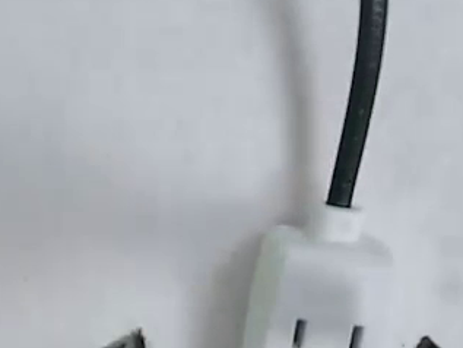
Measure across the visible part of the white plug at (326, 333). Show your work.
True span ≈ 2.9 cm
Opposite edges: (247, 321), (384, 342)
Apparent span = √((384 - 247)² + (342 - 321)²) = 139 px
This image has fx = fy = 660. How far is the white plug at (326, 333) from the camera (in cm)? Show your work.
Distance = focal length × true span / apparent span = 660 × 2.9 / 139 = 13.8 cm
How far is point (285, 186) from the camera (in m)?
0.147
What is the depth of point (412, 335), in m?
0.155
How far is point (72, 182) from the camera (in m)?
0.149
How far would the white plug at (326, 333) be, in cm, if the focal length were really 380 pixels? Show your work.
Distance = focal length × true span / apparent span = 380 × 2.9 / 139 = 7.9 cm
